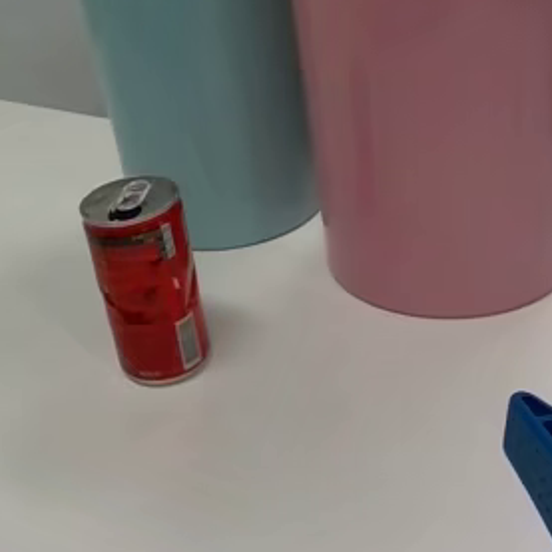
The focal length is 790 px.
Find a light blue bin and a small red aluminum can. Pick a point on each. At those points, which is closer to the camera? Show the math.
Light blue bin: at (194, 66), depth ~ 48.5 cm
Small red aluminum can: at (148, 279), depth ~ 39.3 cm
Comparison: 39.3 < 48.5
Answer: small red aluminum can
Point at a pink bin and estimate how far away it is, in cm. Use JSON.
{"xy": [445, 82], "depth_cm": 37.1}
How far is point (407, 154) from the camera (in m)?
0.396
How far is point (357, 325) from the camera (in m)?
0.446
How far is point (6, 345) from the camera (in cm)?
48.3
